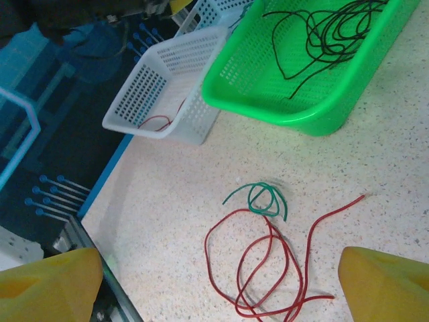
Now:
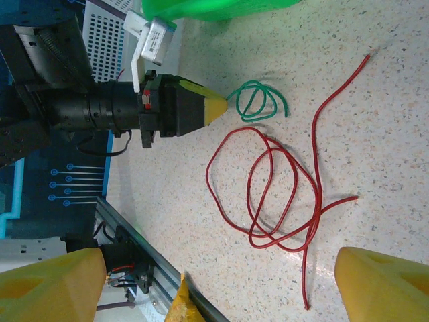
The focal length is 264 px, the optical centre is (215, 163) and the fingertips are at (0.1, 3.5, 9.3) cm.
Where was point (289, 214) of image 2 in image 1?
[273, 295]
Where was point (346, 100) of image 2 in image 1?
[340, 220]
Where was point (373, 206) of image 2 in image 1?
[344, 309]
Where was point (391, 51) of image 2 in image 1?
[379, 199]
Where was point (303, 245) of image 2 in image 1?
out of view
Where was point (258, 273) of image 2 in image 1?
out of view
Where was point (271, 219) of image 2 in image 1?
[255, 295]
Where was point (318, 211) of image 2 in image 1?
[301, 300]
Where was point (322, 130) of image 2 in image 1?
[317, 235]
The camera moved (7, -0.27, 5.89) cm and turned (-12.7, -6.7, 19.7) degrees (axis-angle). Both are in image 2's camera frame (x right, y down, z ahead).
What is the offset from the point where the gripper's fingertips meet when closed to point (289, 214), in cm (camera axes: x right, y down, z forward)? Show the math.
In image 1: (273, 295)
Lens distortion: small
Corrected for the turn = (273, 295) rotated by (12.7, 6.7, -19.7) degrees = (331, 202)
Parallax in x = 331 - 289 = 42 px
Pixels from centre = 331 - 215 = 116 px
Depth = (focal length * move right - pixels from centre * move ahead) / parallax = (264 * 7 - 116 * 5.89) / 42 = (1848 - 683.24) / 42 = 1164.76 / 42 = 27.7 cm
Right of the camera = (x - centre x) * depth / focal length = (289 - 215) * 27.7 / 264 = 7.8 cm
Down from the camera = (y - centre y) * depth / focal length = (214 - 163) * 27.7 / 264 = 5.4 cm
From the fingertips = (right, down, depth) - fingertips = (7.8, 5.4, 27.7) - (0.1, 3.5, 9.3) = (7.7, 1.9, 18.4) cm
Is that point where the fingertips would close? no
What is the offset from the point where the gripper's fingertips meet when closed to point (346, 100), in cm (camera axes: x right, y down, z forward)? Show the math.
In image 1: (340, 220)
Lens distortion: small
Corrected for the turn = (340, 220) rotated by (12.7, 6.7, -19.7) degrees = (382, 110)
Parallax in x = 382 - 346 = 36 px
Pixels from centre = 382 - 215 = 167 px
Depth = (focal length * move right - pixels from centre * move ahead) / parallax = (264 * 7 - 167 * 5.89) / 36 = (1848 - 983.63) / 36 = 864.37 / 36 = 24.0 cm
Right of the camera: about 12.0 cm
Down from the camera: about -5.9 cm
From the fingertips = (right, down, depth) - fingertips = (12.0, -5.9, 24.0) - (0.1, 3.5, 9.3) = (11.9, -9.4, 14.7) cm
Is that point where the fingertips would close? no
